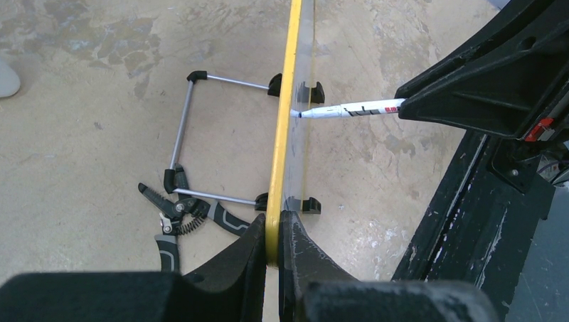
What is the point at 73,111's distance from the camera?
13.27 inches

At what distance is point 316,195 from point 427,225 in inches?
6.02

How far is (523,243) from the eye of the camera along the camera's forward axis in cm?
39.7

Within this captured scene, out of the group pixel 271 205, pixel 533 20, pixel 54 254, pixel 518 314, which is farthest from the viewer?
pixel 518 314

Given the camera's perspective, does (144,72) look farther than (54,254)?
Yes

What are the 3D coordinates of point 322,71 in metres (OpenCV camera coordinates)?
(0.054, -0.125, 0.428)

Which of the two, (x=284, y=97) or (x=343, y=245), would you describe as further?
(x=343, y=245)

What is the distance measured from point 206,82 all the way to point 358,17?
268mm

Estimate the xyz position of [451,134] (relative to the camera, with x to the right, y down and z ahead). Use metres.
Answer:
(0.248, -0.039, 0.444)

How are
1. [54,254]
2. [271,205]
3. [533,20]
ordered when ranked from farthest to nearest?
[54,254]
[533,20]
[271,205]

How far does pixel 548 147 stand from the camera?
0.444m

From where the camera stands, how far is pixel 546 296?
37.9cm

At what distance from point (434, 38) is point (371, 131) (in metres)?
0.230

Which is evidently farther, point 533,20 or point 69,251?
point 69,251

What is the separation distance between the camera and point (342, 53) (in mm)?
448

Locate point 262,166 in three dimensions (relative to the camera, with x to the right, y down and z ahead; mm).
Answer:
(-26, 7, 363)

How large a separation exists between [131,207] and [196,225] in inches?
2.67

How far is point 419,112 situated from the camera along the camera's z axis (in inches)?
8.31

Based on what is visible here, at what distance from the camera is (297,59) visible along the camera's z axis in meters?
0.162

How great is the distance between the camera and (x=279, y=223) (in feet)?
0.412

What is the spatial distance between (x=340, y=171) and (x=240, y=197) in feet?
0.422

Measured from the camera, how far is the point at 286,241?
0.104m

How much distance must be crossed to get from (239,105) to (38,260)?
25.4cm
